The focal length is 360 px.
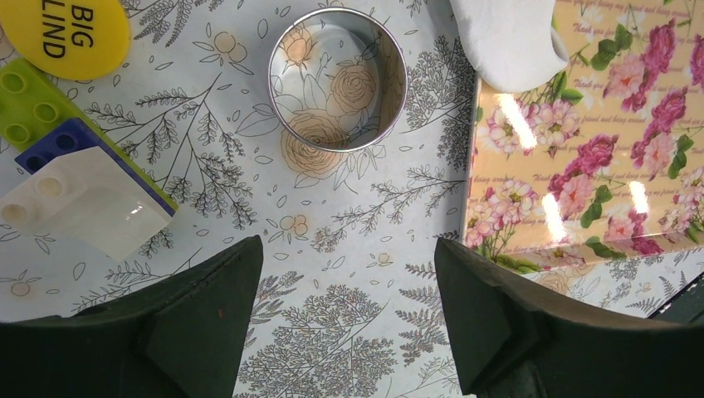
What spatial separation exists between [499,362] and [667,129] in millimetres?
307

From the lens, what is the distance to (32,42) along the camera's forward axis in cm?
16.2

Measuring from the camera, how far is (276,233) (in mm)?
224

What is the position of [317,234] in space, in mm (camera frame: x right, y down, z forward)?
(-23, 20, 231)

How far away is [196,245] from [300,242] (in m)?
0.063

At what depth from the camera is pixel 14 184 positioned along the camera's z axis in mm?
180

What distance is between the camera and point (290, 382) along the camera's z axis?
258mm

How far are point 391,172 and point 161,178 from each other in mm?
137

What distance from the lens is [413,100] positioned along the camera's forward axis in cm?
22.4

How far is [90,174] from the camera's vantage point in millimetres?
145

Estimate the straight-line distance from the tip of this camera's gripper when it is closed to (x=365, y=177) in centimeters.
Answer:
8.8

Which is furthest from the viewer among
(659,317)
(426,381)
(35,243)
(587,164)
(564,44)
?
(659,317)

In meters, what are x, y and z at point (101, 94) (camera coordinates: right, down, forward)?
(-0.128, -0.055, 0.179)

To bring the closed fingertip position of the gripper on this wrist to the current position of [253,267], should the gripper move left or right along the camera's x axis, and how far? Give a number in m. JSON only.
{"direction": "left", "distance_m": 0.036}

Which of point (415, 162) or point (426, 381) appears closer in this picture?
point (415, 162)

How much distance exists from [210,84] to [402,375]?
0.824 ft

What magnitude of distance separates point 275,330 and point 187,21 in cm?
19.3

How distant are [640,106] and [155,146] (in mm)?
336

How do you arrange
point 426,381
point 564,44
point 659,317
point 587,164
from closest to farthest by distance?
point 564,44 < point 587,164 < point 426,381 < point 659,317

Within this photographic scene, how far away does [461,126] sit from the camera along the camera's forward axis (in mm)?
238

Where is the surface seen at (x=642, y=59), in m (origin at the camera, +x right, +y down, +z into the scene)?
(0.210, -0.105, 0.257)

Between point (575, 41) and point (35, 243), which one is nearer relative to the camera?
point (35, 243)

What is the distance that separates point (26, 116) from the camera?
0.164 meters

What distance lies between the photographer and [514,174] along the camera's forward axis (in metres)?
0.255

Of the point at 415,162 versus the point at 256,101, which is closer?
the point at 256,101

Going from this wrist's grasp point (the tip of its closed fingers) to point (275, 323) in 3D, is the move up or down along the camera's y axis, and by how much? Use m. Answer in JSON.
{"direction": "down", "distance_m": 0.063}

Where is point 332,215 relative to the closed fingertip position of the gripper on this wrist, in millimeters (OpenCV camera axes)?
(-12, -10, 82)
